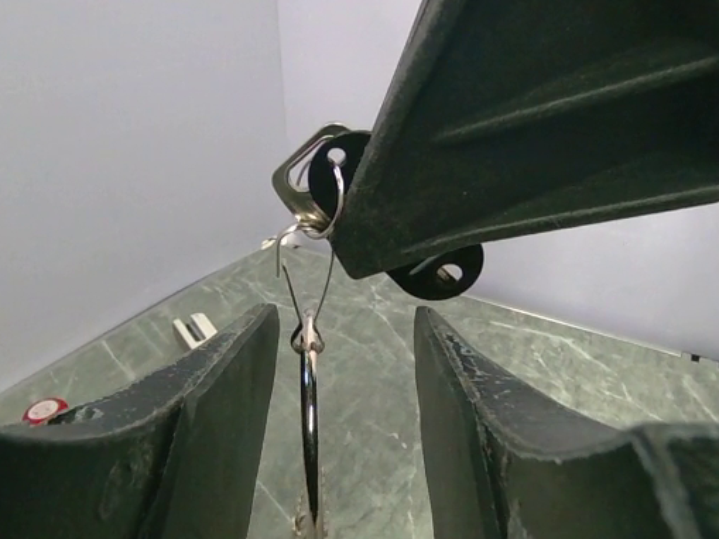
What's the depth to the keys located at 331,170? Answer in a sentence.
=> From the lens, the keys located at 331,170 is about 4.6 in away.
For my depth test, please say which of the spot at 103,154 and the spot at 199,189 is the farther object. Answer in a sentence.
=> Between the spot at 199,189 and the spot at 103,154, the one that lies farther from the camera is the spot at 199,189.
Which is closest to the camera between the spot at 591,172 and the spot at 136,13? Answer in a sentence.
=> Out of the spot at 591,172 and the spot at 136,13, closest to the camera is the spot at 591,172.
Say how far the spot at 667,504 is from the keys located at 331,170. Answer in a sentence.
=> The vector from the spot at 667,504 to the keys located at 331,170 has a length of 3.6 in.
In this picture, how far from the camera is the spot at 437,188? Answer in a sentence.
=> The distance from the camera to the spot at 437,188 is 4.3 in.
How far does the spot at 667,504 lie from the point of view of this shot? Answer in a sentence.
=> In this image, the depth of the spot at 667,504 is roughly 1.4 in.
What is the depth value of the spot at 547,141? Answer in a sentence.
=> Seen from the camera, the spot at 547,141 lies at a depth of 4.0 in.
